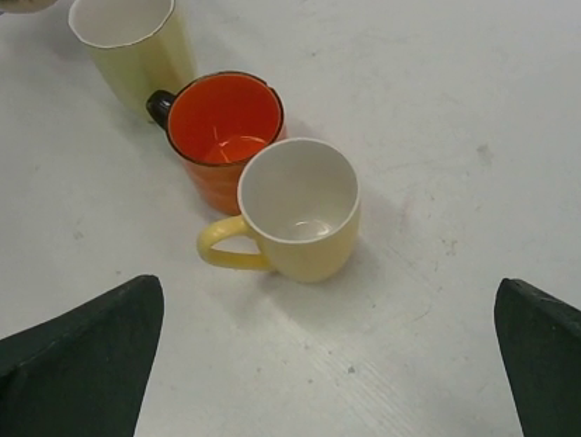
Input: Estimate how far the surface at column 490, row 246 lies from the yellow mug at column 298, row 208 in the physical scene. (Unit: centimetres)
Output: 15.8 centimetres
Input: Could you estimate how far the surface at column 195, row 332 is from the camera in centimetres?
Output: 43.1 centimetres
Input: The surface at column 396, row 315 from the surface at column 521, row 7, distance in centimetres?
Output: 35.1 centimetres
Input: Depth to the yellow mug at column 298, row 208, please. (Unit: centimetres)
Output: 44.5 centimetres
